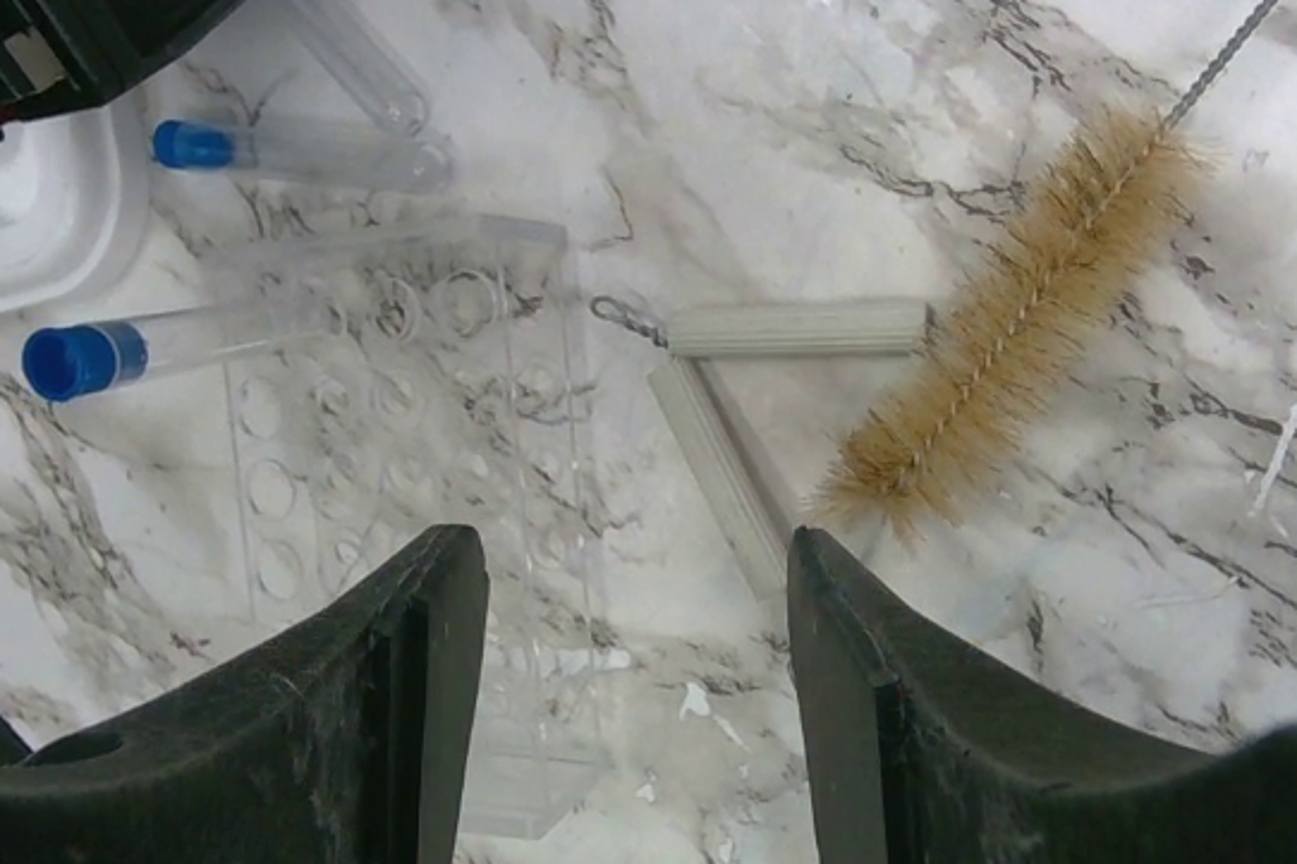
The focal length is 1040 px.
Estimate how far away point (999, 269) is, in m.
0.209
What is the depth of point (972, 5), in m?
0.206
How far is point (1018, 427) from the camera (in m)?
0.211
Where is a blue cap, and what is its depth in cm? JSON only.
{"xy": [195, 147], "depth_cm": 26.4}
